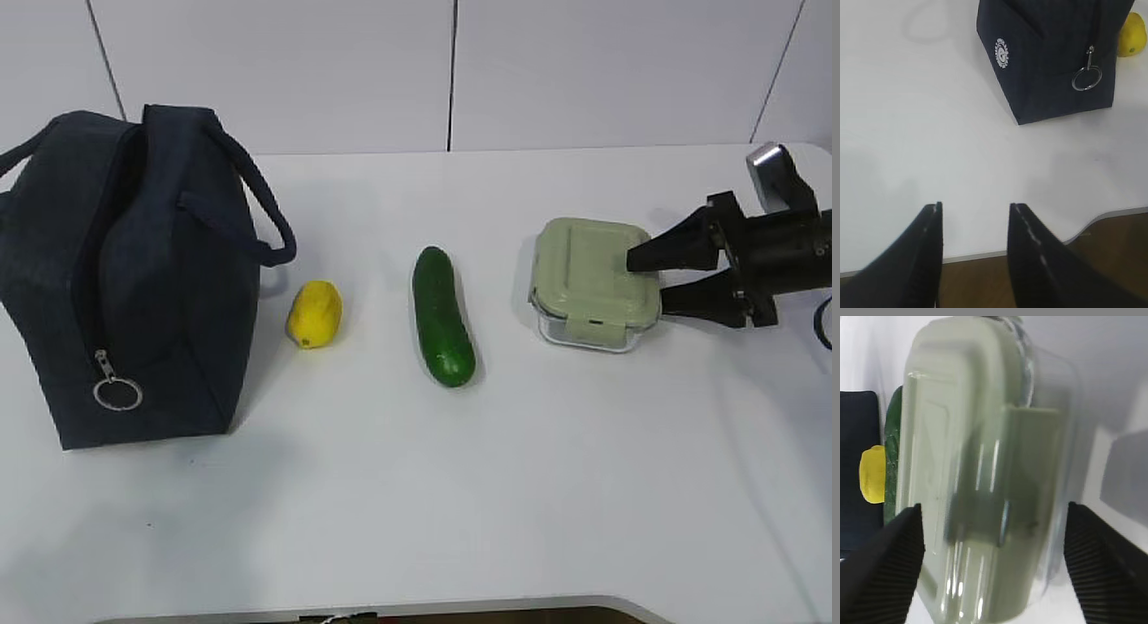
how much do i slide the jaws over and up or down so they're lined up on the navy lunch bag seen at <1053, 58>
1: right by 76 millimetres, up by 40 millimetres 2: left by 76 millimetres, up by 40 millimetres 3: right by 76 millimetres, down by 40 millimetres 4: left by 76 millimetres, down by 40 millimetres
1: right by 76 millimetres, up by 40 millimetres
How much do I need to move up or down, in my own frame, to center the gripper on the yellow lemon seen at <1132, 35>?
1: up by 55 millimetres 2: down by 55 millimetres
1: up by 55 millimetres
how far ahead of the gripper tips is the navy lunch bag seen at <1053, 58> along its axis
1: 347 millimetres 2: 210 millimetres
2: 210 millimetres
